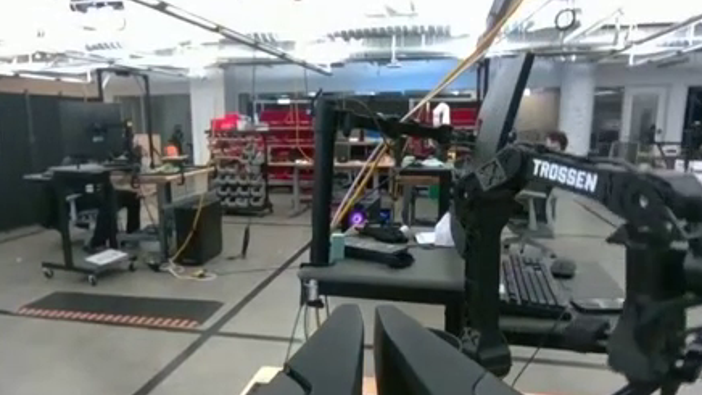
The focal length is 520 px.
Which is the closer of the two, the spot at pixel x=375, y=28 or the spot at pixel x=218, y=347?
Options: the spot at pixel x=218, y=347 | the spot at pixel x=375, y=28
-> the spot at pixel x=218, y=347
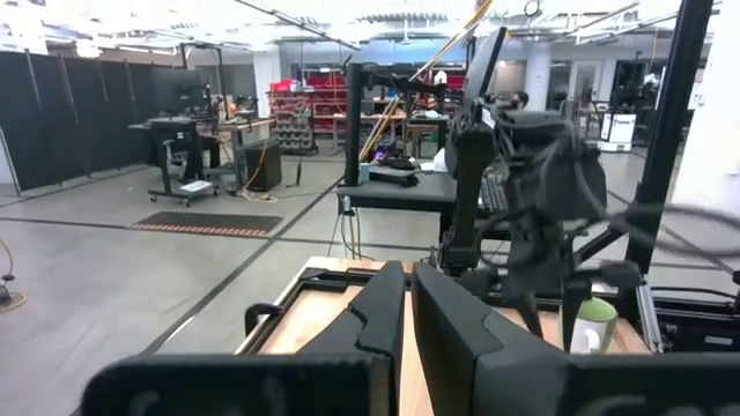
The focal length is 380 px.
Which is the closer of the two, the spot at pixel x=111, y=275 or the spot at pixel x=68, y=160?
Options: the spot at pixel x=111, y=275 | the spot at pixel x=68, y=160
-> the spot at pixel x=111, y=275
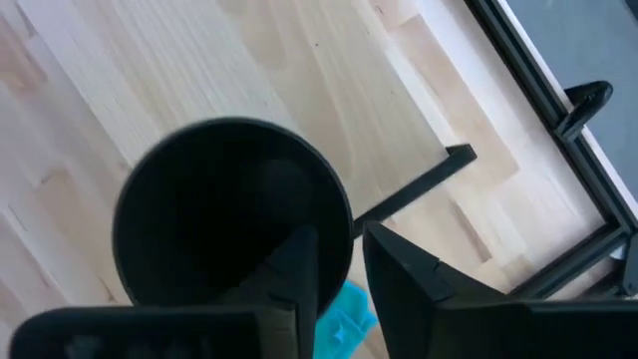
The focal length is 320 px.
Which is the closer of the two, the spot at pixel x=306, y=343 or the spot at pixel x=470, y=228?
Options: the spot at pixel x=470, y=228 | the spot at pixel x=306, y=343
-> the spot at pixel x=306, y=343
